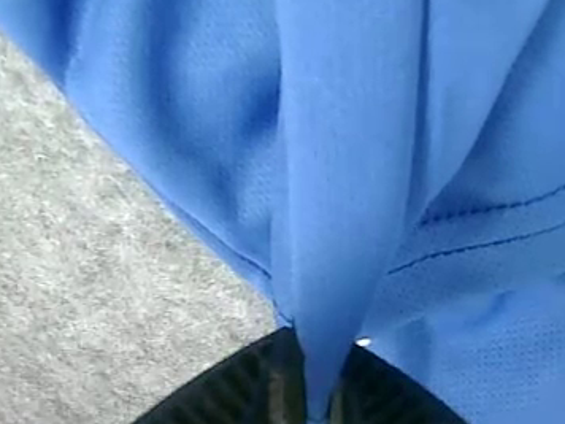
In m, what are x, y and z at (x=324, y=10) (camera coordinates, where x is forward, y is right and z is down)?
(0.102, 0.006, -0.029)

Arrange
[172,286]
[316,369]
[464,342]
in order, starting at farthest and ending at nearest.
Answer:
[172,286], [464,342], [316,369]

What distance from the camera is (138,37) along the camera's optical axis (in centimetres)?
13.4

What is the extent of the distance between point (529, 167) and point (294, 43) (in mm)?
49

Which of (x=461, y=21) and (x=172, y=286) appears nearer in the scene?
(x=461, y=21)

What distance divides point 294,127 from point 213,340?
0.082 metres

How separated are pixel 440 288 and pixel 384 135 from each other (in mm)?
41

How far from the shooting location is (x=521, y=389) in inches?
5.84

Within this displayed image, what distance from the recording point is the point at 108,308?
17.9 cm

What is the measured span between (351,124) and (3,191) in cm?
9.3

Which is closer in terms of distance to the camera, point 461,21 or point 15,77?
point 461,21

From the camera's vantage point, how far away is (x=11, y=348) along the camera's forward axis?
0.195m

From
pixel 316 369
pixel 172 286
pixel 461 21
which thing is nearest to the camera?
pixel 461 21

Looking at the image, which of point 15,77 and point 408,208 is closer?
point 408,208

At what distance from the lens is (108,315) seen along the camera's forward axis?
18.1 cm

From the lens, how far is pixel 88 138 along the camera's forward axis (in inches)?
6.05

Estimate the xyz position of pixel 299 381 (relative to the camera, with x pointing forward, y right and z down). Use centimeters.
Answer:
(12.4, 0.3, 3.0)

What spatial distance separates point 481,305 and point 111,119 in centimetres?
8.2

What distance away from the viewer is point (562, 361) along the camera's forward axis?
148 mm

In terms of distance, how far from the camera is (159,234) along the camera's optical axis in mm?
163

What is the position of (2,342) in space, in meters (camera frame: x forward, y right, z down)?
(0.194, -0.073, 0.034)

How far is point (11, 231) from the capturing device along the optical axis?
0.172 m
